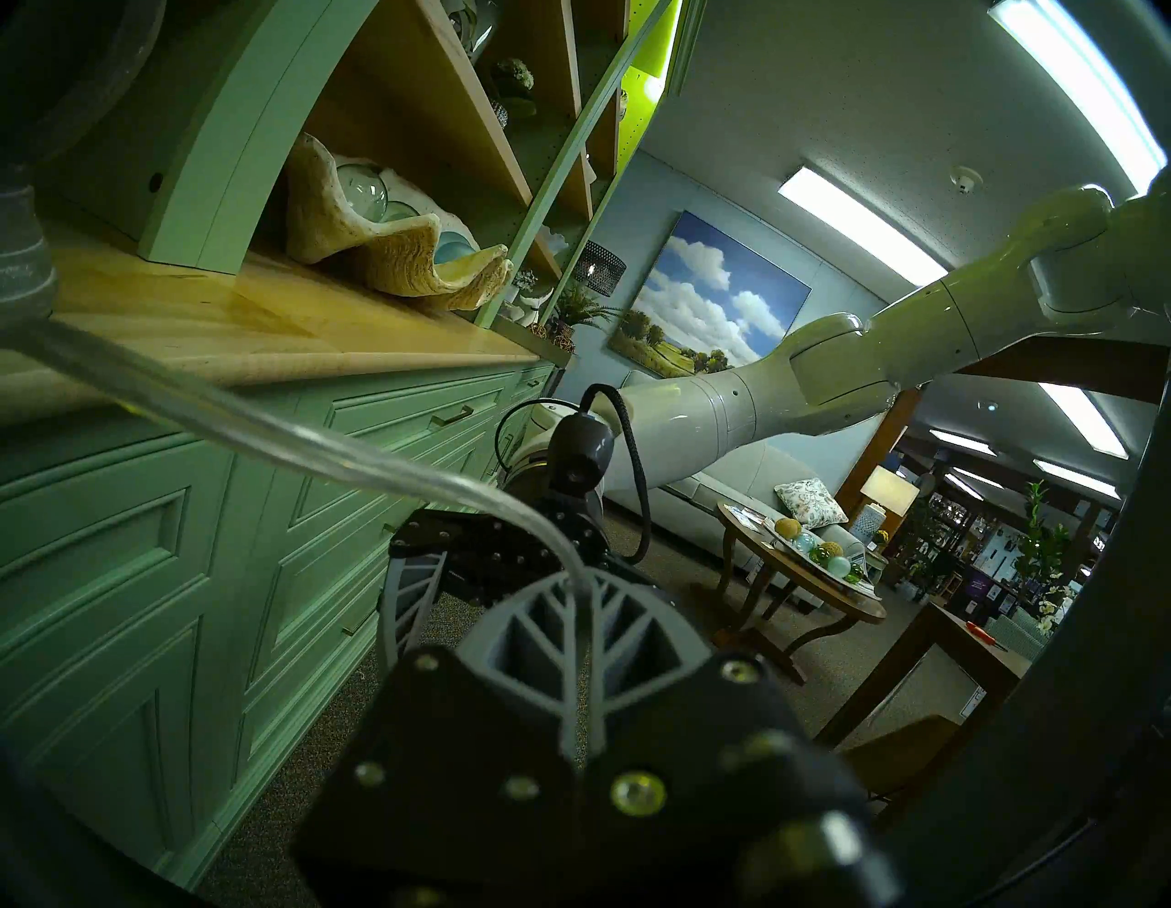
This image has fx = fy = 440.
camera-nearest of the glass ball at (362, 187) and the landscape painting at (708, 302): the glass ball
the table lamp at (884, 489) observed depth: 340.0 cm
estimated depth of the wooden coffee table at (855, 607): 165.4 cm
